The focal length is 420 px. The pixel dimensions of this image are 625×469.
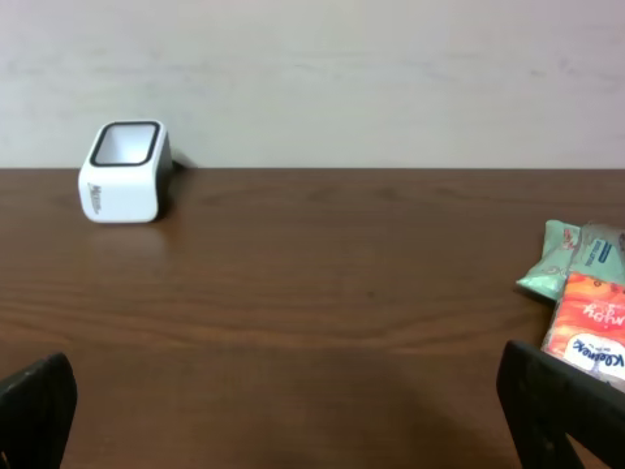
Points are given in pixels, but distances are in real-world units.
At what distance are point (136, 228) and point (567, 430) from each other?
0.462 metres

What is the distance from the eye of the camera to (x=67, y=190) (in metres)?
0.548

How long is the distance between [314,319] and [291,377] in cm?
6.1

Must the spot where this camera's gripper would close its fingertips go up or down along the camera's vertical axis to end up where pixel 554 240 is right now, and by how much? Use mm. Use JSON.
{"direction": "up", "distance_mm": 29}

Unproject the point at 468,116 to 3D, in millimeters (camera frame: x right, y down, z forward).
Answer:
(204, -156, 575)

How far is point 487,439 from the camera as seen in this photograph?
0.264m

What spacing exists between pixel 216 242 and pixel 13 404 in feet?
1.248

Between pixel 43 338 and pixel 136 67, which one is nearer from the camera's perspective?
pixel 43 338

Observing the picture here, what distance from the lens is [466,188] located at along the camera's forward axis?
56.3cm

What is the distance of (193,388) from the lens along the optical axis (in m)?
0.287

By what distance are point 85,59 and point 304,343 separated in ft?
1.574

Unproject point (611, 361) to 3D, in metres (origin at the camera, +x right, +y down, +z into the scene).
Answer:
(0.194, 0.083, 0.291)

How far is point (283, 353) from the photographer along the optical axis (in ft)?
1.043

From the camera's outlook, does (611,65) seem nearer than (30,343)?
No

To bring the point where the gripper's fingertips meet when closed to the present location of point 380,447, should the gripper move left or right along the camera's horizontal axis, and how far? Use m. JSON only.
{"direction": "right", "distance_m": 0.049}

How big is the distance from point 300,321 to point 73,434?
178 millimetres

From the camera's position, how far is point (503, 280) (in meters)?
0.400

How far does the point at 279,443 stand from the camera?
10.07 inches

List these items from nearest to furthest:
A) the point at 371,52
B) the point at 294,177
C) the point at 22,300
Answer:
1. the point at 22,300
2. the point at 371,52
3. the point at 294,177

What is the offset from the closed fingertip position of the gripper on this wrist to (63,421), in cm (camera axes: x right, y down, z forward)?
(-4.5, 0.6, -0.9)

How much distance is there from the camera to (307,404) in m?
0.281

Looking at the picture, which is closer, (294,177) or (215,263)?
(215,263)

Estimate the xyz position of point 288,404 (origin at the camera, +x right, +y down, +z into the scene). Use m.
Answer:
(-0.016, 0.113, 0.280)

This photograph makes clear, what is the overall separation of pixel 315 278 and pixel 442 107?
31.6cm

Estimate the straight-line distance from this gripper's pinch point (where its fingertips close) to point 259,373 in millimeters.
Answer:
219

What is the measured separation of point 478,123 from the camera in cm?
58.0

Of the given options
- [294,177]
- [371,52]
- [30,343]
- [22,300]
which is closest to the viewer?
[30,343]
